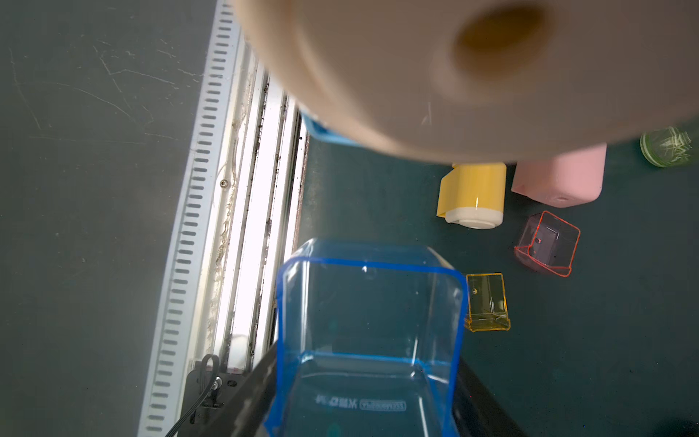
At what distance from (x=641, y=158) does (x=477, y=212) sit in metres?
0.310

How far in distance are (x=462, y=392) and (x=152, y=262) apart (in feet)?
1.202

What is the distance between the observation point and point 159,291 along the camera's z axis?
0.298m

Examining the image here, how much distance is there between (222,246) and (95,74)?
0.921ft

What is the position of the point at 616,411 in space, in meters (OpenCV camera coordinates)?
(0.322, 0.231, 0.305)

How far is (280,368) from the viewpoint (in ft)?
0.222

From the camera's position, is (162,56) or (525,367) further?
(162,56)

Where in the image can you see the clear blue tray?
(369,322)

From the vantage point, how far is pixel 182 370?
0.272 meters

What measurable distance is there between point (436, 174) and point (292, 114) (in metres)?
0.210

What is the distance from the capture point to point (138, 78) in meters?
0.331

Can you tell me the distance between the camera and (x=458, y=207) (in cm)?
25.4

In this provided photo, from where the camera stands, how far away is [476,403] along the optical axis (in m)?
0.060

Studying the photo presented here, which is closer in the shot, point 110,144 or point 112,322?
point 112,322

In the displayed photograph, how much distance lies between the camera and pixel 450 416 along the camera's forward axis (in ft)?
0.220

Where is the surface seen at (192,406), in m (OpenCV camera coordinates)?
(-0.179, 0.196, 0.267)

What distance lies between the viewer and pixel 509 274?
0.319 meters
